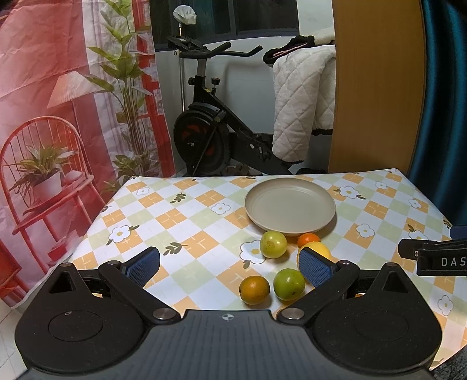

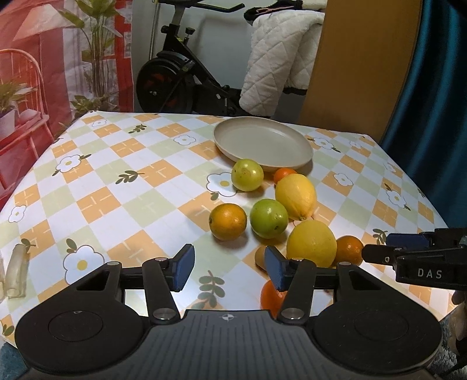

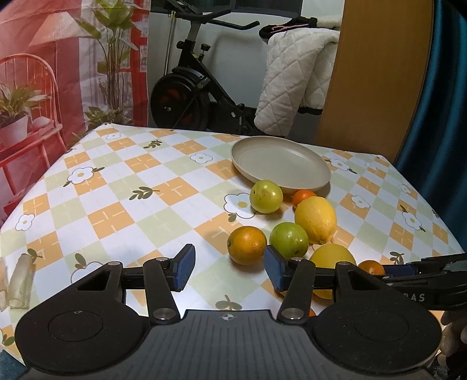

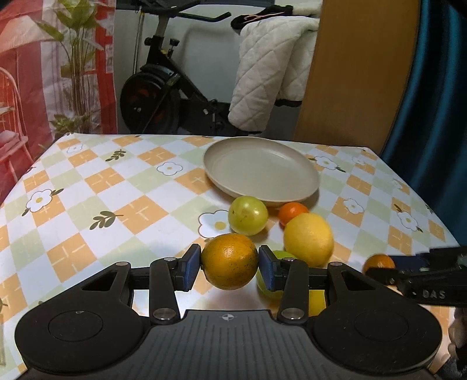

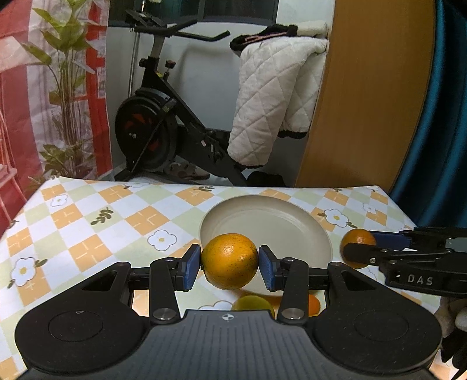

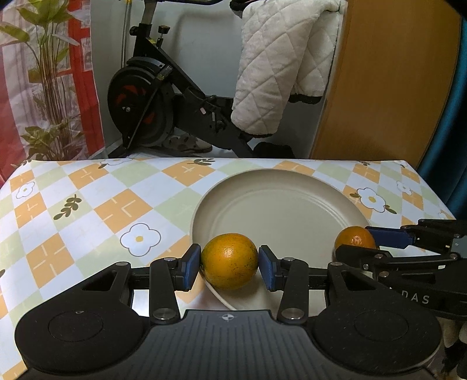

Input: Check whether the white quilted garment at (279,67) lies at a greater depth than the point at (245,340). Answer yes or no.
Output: Yes.
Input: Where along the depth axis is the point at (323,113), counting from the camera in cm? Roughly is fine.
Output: 48
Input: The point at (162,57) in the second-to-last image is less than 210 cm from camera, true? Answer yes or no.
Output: Yes.
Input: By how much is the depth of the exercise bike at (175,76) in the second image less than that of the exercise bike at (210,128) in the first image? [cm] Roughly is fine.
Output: 19
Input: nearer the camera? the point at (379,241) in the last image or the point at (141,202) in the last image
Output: point at (379,241) in the last image
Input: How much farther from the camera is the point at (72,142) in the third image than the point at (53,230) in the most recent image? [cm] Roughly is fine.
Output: 54
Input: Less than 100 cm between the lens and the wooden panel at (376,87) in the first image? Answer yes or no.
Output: Yes.
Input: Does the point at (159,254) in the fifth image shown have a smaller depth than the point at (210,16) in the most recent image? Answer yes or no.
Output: Yes.
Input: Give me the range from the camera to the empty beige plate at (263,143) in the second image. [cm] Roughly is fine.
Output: 43
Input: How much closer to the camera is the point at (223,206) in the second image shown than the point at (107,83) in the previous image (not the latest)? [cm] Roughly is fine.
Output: 83
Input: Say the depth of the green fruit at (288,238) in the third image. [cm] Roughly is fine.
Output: 23
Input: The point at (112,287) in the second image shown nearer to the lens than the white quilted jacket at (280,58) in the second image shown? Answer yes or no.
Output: Yes.
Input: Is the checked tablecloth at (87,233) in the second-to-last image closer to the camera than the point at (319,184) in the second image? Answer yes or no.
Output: Yes.
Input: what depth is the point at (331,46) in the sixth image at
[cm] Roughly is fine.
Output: 49
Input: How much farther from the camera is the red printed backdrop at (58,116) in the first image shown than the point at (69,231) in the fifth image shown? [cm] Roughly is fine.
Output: 34
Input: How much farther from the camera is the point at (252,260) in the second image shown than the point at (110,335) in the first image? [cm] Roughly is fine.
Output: 20
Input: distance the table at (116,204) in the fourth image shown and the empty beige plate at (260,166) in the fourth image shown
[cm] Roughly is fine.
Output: 25
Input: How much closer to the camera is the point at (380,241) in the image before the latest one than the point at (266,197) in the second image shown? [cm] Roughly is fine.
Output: 13
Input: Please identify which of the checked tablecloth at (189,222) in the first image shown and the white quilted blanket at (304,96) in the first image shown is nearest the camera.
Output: checked tablecloth
